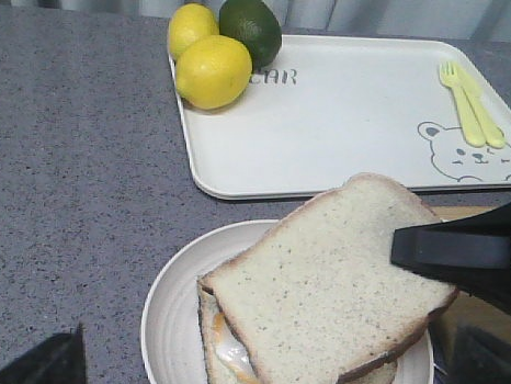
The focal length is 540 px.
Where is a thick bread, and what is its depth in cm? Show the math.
Location: (319, 306)
Edge pixels: (285, 217), (389, 360)
Size in pixels = √((389 − 285)² + (360 − 217)²) = 177 px
Physical size ≈ 10.8 cm
Distance = focal length × physical size / size in pixels = 540 × 10.8 / 177 = 32.9 cm
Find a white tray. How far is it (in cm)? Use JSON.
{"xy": [343, 106], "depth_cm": 59.0}
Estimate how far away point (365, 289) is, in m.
0.31
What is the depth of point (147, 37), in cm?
61.9
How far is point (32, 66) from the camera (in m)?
0.55
